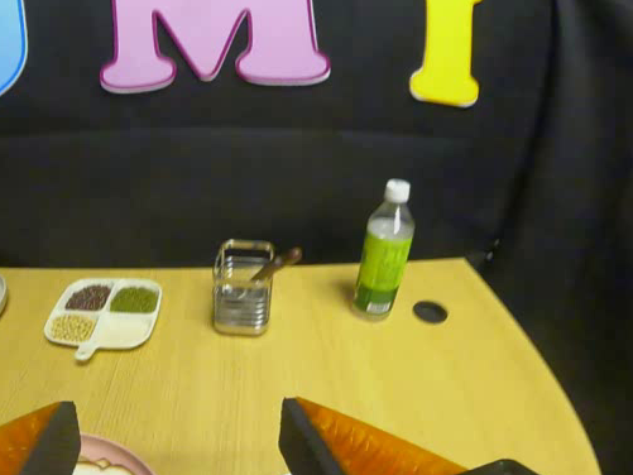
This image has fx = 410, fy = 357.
Compute the depth of the wooden table located at (247, 380) in camera coordinates.
approx. 45.4 centimeters
Compute the depth of the surface at (76, 316) in camera coordinates.
approx. 49.8 centimeters
Compute the depth of the surface at (148, 332) in camera coordinates.
approx. 49.4 centimeters
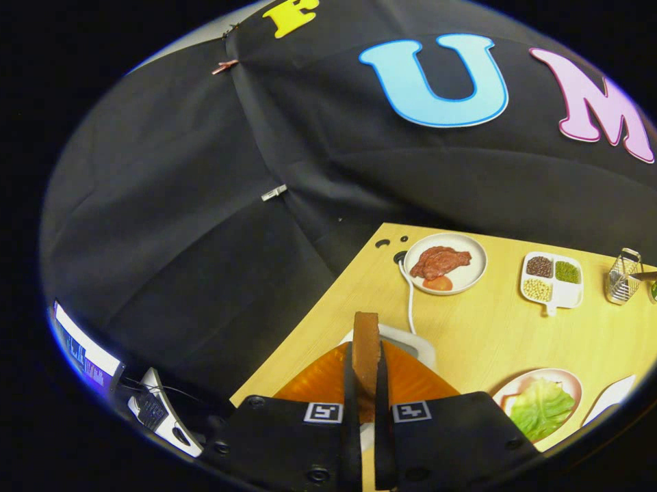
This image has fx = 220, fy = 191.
Compute the depth of the surface at (445, 398) in camera coordinates.
approx. 5.7 centimeters
Compute the depth of the toaster located at (413, 342) in camera coordinates.
approx. 22.4 centimeters
Compute the depth of the surface at (491, 204) in camera coordinates.
approx. 47.3 centimeters
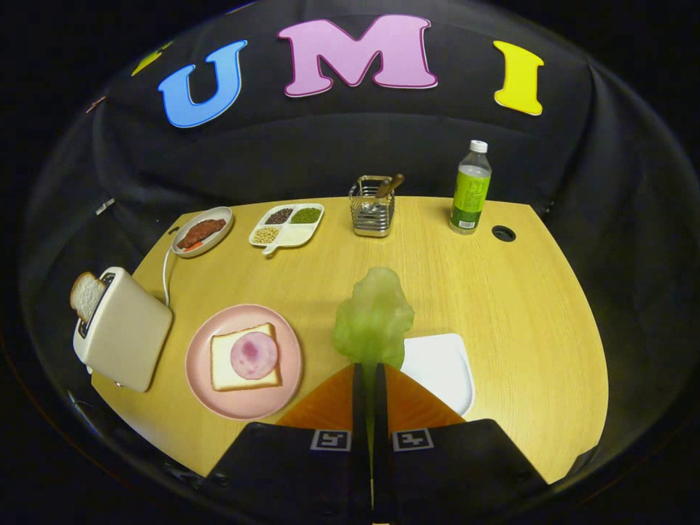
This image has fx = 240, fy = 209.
Compute the depth of the light wood-grain counter located at (483, 292) in camera coordinates.
approx. 33.8 centimeters
Compute the depth of the pink plate located at (202, 364) in camera coordinates.
approx. 28.0 centimeters
Compute the depth of the surface at (255, 241) in camera coordinates.
approx. 50.2 centimeters
